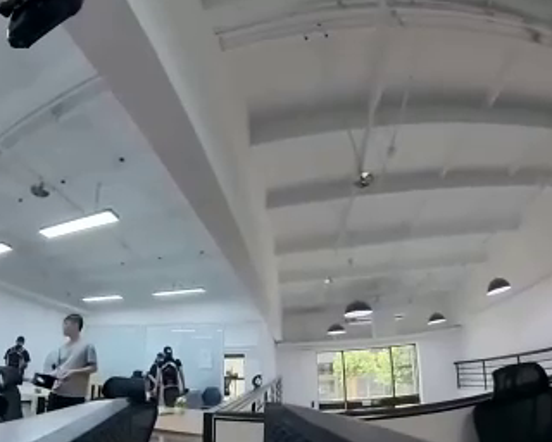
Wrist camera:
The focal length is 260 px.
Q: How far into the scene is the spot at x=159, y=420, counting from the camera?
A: 5.7 feet
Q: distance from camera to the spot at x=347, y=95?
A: 9.4 feet
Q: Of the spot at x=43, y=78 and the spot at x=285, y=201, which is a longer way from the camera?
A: the spot at x=285, y=201
